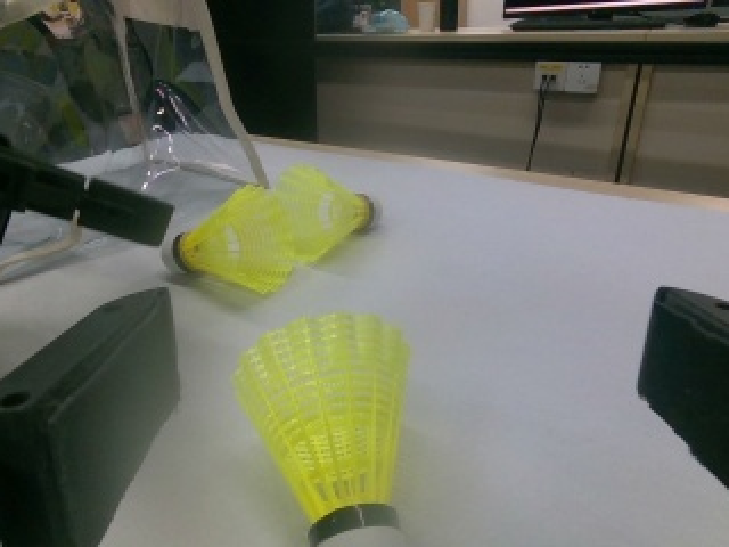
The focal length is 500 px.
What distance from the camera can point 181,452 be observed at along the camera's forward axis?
0.630 feet

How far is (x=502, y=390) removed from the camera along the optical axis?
216mm

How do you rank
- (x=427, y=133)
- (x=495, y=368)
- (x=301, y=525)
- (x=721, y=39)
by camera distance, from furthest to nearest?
(x=427, y=133) > (x=721, y=39) > (x=495, y=368) > (x=301, y=525)

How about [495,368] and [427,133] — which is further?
[427,133]

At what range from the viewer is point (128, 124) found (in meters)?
0.40

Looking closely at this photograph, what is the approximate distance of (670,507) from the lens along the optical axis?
16.3 centimetres

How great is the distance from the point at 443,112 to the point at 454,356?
5.206ft

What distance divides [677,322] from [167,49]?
42.3 centimetres

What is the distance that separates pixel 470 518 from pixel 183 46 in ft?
1.31

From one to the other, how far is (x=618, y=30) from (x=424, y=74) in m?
0.59

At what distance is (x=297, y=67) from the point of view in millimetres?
1392

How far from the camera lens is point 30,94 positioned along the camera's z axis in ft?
1.07

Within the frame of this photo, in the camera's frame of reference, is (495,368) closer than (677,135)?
Yes

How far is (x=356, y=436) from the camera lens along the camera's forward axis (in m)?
0.15

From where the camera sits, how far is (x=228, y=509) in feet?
0.56

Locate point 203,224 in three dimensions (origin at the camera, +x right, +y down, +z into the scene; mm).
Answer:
(-99, -30, 304)

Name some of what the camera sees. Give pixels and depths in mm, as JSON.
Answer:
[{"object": "lone shuttlecock", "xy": [329, 411], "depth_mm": 151}]

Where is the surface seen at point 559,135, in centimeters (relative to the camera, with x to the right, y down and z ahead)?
(59.9, -42.4, 151.8)
